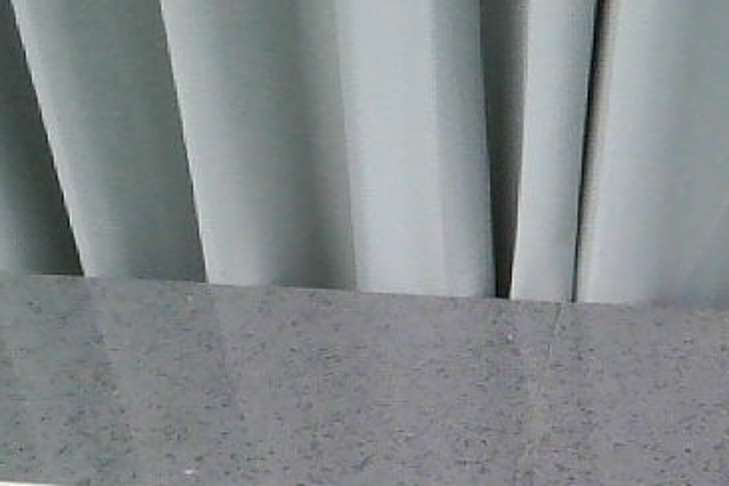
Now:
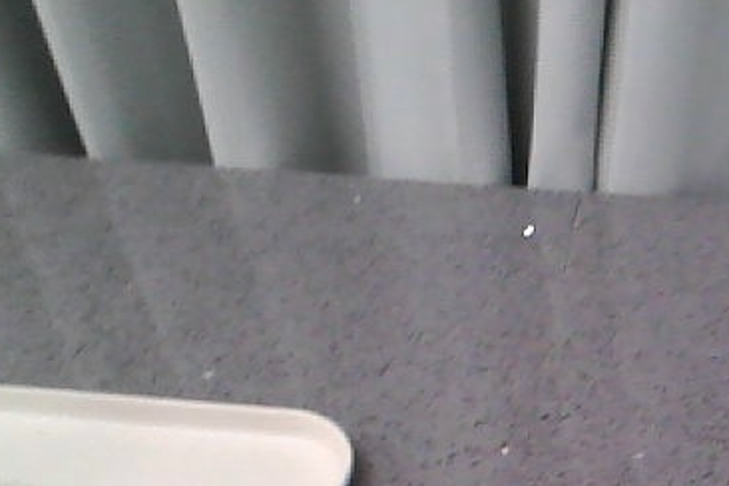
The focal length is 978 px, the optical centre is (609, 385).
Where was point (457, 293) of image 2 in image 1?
[437, 394]
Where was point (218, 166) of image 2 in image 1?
[210, 283]
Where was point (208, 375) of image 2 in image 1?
[188, 473]
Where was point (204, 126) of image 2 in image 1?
[199, 248]
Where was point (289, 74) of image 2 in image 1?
[283, 198]
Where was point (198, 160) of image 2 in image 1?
[192, 279]
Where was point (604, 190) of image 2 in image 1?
[583, 300]
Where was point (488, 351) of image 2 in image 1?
[467, 446]
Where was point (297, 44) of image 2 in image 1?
[291, 170]
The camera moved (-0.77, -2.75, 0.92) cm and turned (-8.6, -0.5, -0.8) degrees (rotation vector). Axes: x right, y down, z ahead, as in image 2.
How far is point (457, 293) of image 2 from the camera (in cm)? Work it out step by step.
Match in image 1: (437, 394)
Lens distortion: small
With the camera's turn undone = (437, 394) rotated by (8.6, 0.5, 0.8) degrees = (445, 244)
Shift in y = 244 - 293 = -49 px
Pixels from centre = 244 - 385 = -141 px
Depth = (focal length × move down - pixels from centre × move ahead) / shift = (978 × (-2.75) - (-141) × 0.92) / (-49) = (-2689.5 - (-129.72)) / (-49) = -2559.78 / (-49) = 52.2 cm
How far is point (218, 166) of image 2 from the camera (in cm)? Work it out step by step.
Match in image 1: (210, 283)
Lens distortion: small
With the camera's turn undone = (210, 283) rotated by (8.6, 0.5, 0.8) degrees = (211, 126)
Shift in y = 126 - 166 = -40 px
Pixels from centre = 126 - 385 = -259 px
Depth = (focal length × move down - pixels from centre × move ahead) / shift = (978 × (-2.75) - (-259) × 0.92) / (-40) = (-2689.5 - (-238.28)) / (-40) = -2451.22 / (-40) = 61.3 cm
